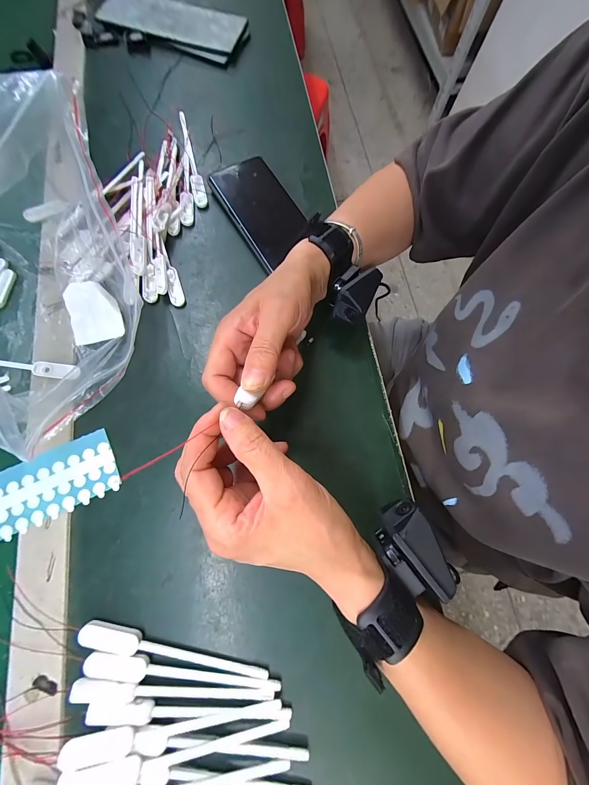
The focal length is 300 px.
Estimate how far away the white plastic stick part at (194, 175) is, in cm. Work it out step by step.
Endpoints: (179, 112), (203, 209)
Physical span ≈ 12.4 cm
Apparent span = √((203 − 179)² + (209 − 112)²) = 100 px
Distance from the camera = focal length × physical span / apparent span = 300 × 12.4 / 100 = 37.2 cm
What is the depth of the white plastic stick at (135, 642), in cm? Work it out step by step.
Endpoints: (77, 635), (267, 669)
Physical span ≈ 14.7 cm
Apparent span = √((267 − 77)² + (669 − 635)²) = 193 px
Distance from the camera = focal length × physical span / apparent span = 300 × 14.7 / 193 = 22.8 cm
